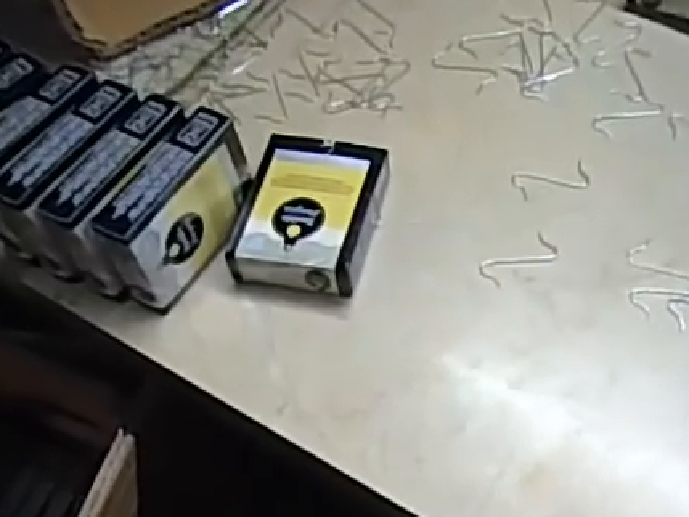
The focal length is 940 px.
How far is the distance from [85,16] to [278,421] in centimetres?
26.5

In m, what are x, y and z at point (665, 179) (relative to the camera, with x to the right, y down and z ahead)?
(0.149, -0.036, 0.431)

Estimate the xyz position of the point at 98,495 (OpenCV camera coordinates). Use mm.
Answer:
(-110, 107, 422)

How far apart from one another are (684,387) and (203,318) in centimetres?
20.7

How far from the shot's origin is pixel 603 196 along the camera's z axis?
430 mm

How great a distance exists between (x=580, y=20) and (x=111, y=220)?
267mm

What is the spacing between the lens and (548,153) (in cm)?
44.9

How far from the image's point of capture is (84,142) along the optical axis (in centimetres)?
41.0

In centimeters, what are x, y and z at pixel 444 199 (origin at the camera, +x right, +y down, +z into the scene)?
(4.7, -2.7, 44.1)

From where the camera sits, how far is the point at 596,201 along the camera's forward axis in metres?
0.43

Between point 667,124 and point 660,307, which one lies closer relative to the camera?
point 660,307

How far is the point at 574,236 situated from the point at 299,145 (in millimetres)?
132

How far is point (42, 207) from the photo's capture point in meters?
0.39

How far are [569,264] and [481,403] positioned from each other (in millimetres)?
81

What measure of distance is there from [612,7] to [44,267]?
313 mm

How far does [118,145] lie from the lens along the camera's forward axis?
40.6cm

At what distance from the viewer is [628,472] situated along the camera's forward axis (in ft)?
1.16

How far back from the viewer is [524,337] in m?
0.39

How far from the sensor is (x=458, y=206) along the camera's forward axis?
1.436 feet
